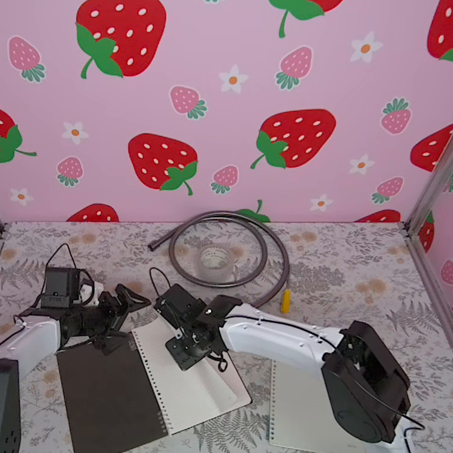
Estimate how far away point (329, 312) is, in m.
1.06
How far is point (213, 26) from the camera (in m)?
0.87
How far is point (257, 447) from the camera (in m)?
0.86
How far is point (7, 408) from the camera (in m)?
0.48
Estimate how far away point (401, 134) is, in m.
1.06
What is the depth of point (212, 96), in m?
0.99
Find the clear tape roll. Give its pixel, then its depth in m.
(214, 261), 1.157 m
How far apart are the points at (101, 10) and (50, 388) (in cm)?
77.6
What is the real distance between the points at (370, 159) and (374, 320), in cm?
40.8
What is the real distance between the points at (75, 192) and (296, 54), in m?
0.64
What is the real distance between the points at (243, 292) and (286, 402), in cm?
29.5
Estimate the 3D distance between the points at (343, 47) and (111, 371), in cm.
83.9
